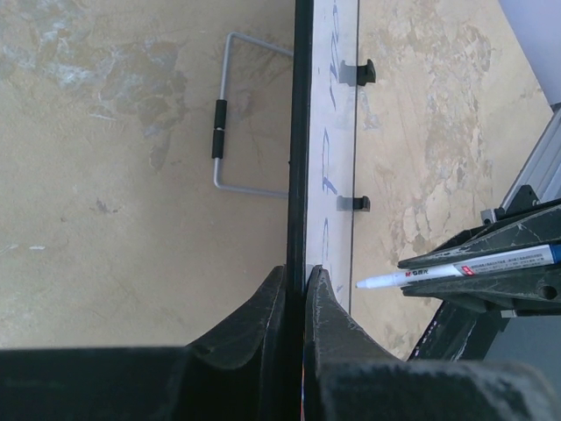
**Quick check: how far is the point at column 166, row 196 from the point at column 228, row 194, in cm? Digits only.**
5.6

**Estimate how far from the lens the marker at column 467, row 266 is. [cm] Digits only.**
21.4

**The point at column 525, row 338 is further than the point at column 166, row 196 by how much, in cm? Digits only.**
20.9

**Less than 34 centimeters from the camera: is that where the point at column 472, row 340 is?**
no

**Estimate depth: the point at column 441, row 315. [cm] Digits only.**
48.3

